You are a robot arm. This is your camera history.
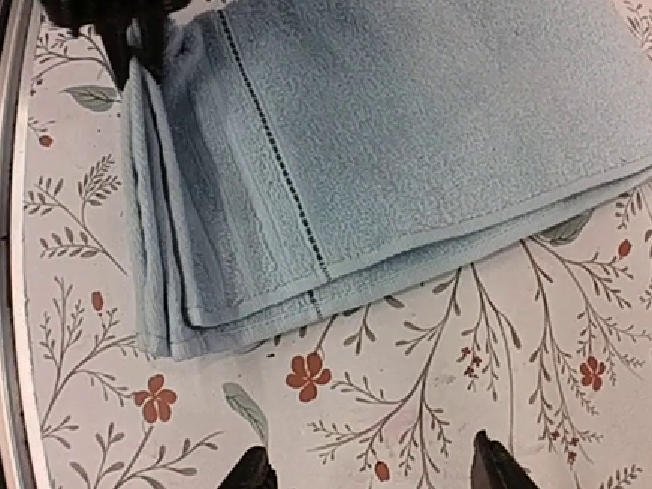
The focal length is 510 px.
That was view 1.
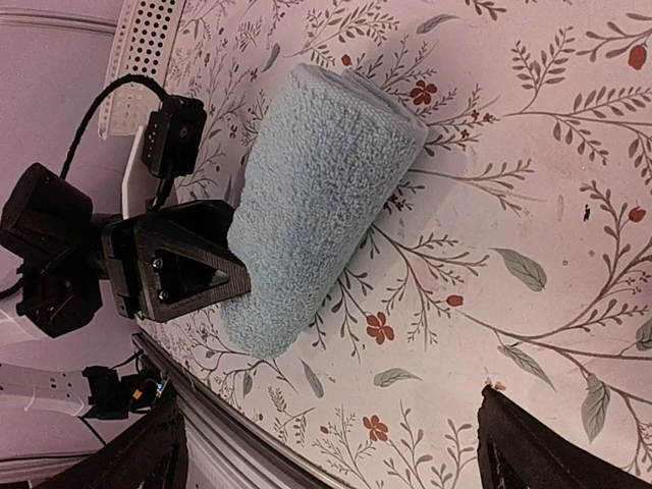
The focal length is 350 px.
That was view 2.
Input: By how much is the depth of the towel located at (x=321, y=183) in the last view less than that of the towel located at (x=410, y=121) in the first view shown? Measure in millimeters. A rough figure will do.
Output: 73 millimeters.
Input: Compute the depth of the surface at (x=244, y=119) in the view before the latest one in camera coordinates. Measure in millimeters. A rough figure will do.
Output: 212 millimeters.
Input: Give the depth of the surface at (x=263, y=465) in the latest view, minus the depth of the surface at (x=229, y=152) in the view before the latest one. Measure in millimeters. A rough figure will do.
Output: 72 millimeters.
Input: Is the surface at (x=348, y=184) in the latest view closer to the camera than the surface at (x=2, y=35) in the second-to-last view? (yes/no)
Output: Yes.
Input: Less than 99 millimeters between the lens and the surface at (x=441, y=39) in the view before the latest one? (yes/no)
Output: No.
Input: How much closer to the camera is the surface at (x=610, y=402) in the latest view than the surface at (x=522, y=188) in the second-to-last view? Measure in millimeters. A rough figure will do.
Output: 111 millimeters.
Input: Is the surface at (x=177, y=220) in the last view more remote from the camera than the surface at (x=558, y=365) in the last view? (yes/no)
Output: Yes.
